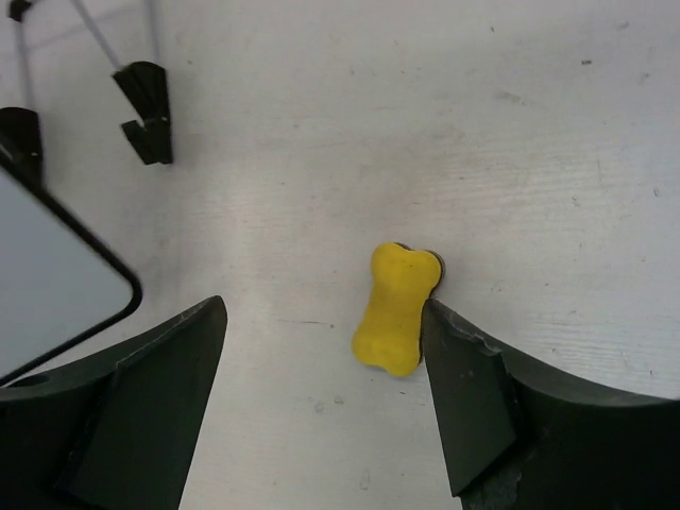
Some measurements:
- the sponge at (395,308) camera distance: 232 mm
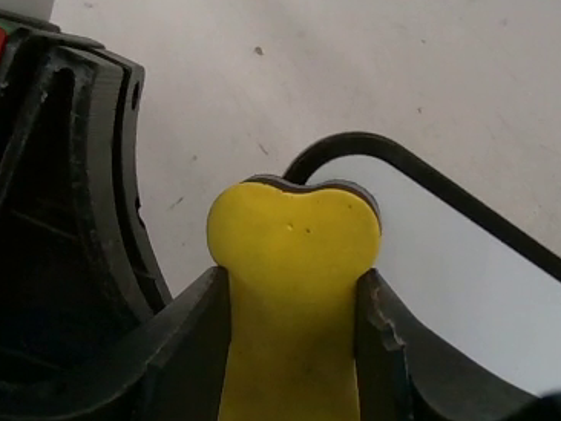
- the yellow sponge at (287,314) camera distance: 141 mm
